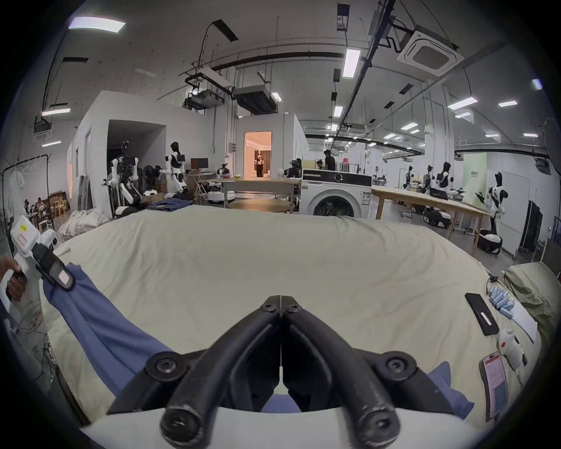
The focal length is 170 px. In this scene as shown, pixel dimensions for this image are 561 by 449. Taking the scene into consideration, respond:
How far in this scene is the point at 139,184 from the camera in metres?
3.501

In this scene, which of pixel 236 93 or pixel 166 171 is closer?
pixel 166 171

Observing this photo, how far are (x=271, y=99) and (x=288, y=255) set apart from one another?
6.270 meters

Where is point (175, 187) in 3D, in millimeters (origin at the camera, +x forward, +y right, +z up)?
(3394, -2501, 890)

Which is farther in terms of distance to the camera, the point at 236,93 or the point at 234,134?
the point at 234,134

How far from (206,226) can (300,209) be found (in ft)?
2.795

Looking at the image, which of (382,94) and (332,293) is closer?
(332,293)

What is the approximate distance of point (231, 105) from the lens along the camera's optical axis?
16.971 feet

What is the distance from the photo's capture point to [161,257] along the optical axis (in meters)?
0.413

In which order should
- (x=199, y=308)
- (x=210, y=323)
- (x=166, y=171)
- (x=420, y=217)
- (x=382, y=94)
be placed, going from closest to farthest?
(x=210, y=323), (x=199, y=308), (x=166, y=171), (x=420, y=217), (x=382, y=94)

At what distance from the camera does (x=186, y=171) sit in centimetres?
473.6

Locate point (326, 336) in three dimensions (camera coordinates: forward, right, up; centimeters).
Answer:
(6.7, 2.2, -5.4)

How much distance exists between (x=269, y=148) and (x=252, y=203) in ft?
18.076

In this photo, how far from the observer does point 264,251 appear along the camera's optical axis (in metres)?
0.509

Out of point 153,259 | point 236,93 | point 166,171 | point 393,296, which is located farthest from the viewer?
point 236,93

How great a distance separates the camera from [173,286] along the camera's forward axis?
312 millimetres

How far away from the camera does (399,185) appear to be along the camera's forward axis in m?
5.709

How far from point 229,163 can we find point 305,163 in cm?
332.7

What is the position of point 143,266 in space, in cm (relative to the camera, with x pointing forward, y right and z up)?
(35.5, -38.9, -11.9)

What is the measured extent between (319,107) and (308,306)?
9.731m

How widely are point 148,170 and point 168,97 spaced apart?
3.195 m

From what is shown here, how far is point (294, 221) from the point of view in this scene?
83.5 cm

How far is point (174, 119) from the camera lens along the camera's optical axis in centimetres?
377.7
